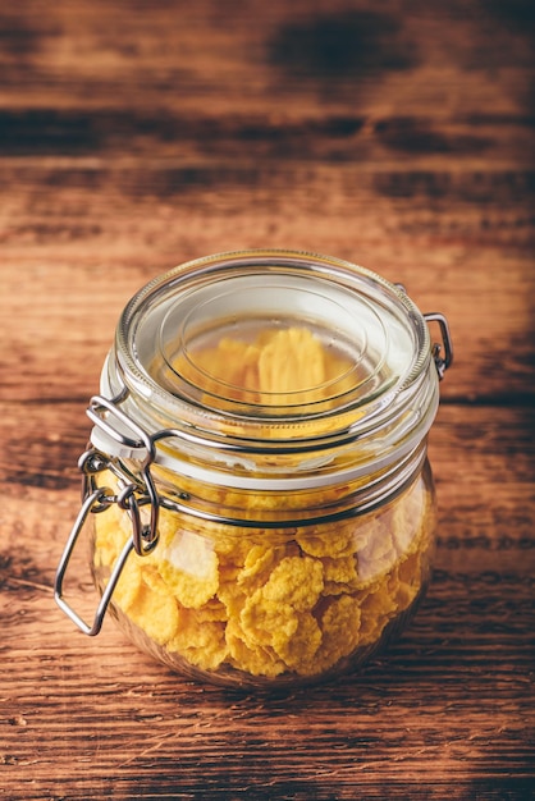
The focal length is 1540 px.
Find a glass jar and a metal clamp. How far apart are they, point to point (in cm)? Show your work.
Glass jar: pixel (263, 468), depth ≈ 44.3 cm
Metal clamp: pixel (108, 498), depth ≈ 46.0 cm
Offset in the image plane ≈ 4.7 cm
Depth offset = 46.0 − 44.3 = 1.7 cm
Distance = √(offset in the image plane² + depth offset²) = √(4.7² + 1.7²) = 5.0 cm
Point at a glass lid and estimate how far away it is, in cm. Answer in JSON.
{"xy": [270, 343], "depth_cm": 48.9}
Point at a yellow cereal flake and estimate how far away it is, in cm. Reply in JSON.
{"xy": [190, 568], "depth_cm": 45.6}
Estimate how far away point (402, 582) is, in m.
0.478
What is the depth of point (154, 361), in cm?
47.3
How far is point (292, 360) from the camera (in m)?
0.481
